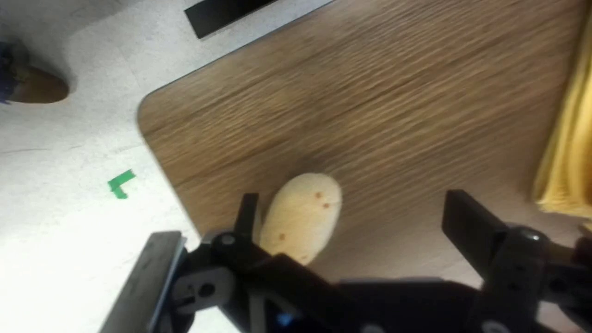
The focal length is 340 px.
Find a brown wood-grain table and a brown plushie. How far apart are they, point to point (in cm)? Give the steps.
Brown wood-grain table: pixel (369, 101), depth ≈ 20.7 cm
Brown plushie: pixel (303, 213), depth ≈ 20.1 cm
Gap in the image plane ≈ 7.9 cm
Depth gap = 20.7 − 20.1 = 0.6 cm
Total distance = √(gap in the image plane² + depth gap²) = √(7.9² + 0.6²) = 7.9 cm
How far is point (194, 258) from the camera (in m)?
0.110
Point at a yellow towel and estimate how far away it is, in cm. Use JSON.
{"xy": [566, 162], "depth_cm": 21.3}
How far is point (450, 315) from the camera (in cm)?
8.1
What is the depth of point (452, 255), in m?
0.234
